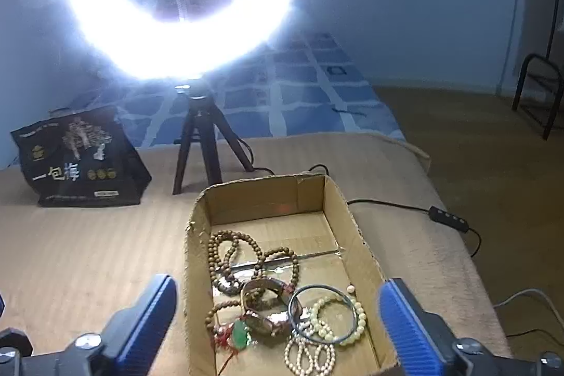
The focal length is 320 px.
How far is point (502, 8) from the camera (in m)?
1.288
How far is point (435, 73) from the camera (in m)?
1.615
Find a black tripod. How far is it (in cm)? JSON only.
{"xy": [204, 115], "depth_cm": 39.2}
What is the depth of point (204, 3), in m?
0.297
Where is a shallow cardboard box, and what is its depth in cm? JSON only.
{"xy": [299, 211], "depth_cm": 43.7}
